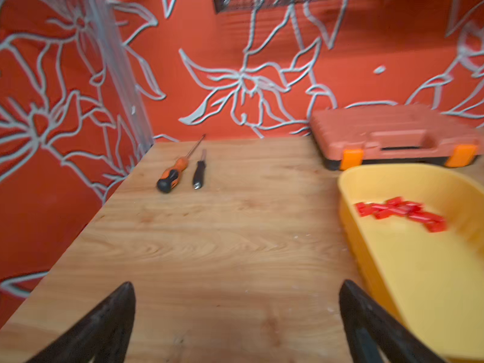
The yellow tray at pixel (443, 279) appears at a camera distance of 233 millimeters.
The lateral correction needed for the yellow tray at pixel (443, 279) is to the right.
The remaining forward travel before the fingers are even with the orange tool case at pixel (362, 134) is 328 millimeters.
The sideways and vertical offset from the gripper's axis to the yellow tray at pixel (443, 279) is 240 millimeters to the right and 117 millimeters down.
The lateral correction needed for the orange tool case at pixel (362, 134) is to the right.
